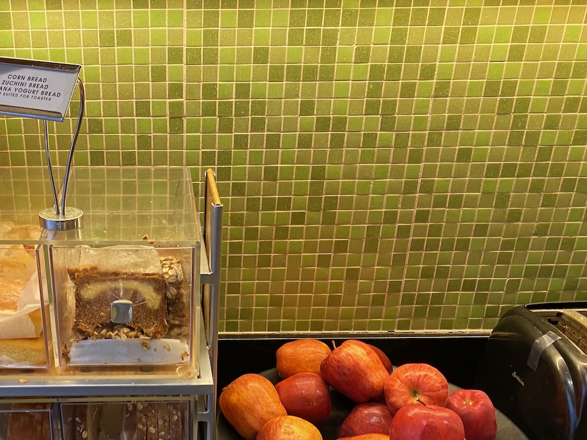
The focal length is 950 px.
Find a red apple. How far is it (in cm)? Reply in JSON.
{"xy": [425, 436], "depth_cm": 99.2}
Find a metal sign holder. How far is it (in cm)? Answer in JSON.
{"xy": [45, 116], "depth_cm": 93.6}
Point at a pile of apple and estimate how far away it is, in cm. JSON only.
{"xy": [371, 436], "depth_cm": 106.0}
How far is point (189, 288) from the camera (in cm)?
96.9
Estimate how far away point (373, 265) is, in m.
1.254
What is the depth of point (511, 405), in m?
1.152
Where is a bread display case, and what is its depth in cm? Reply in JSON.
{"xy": [74, 356], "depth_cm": 98.2}
